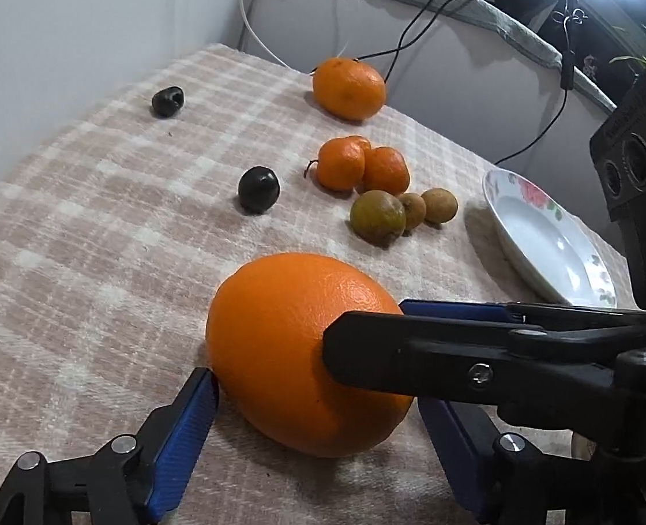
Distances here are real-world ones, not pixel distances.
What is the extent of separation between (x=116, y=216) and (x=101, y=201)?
16 millimetres

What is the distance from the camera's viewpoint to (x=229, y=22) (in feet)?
1.360

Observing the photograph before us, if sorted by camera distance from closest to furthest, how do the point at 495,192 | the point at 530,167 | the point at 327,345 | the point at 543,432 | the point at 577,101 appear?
the point at 327,345 → the point at 543,432 → the point at 495,192 → the point at 577,101 → the point at 530,167

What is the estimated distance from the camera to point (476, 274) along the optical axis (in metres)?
0.245

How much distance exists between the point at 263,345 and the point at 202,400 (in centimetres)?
2.6

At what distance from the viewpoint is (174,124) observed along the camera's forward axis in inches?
9.34

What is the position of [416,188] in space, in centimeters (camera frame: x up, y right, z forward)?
(6.3, 7.9, 29.3)

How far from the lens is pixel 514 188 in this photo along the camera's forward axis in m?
0.323

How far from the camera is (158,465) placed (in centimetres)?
6.4

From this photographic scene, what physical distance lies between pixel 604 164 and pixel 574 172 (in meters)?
0.570

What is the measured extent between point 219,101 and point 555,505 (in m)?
0.330

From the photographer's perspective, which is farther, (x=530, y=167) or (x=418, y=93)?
(x=530, y=167)

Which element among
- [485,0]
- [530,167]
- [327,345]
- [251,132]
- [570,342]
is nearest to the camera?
[570,342]

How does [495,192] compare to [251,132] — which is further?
[495,192]

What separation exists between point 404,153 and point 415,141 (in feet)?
0.154

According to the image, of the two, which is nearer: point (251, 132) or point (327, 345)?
point (327, 345)

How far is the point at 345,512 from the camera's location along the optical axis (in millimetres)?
113

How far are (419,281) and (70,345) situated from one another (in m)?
0.192

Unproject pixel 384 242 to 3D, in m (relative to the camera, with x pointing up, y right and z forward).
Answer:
(0.013, 0.039, 0.222)

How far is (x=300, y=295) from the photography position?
10.4 cm

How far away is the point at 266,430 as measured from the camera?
0.104 meters

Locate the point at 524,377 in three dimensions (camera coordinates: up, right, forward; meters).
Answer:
(-0.023, 0.042, 0.063)

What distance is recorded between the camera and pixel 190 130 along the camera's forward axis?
239 millimetres
